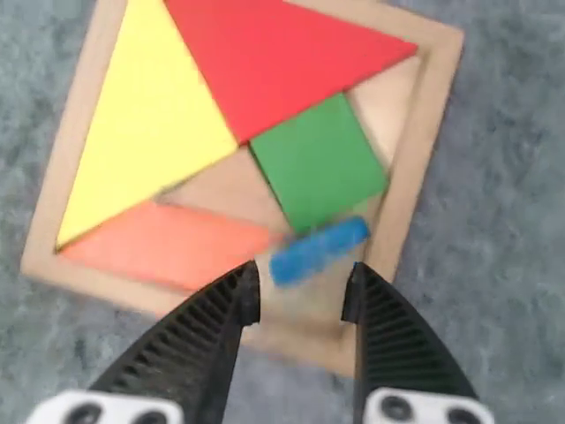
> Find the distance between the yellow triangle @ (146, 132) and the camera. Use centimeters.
14.8
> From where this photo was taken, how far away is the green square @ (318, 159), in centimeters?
14.7
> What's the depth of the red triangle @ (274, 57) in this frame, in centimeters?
14.6
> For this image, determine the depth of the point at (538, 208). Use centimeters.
14.7
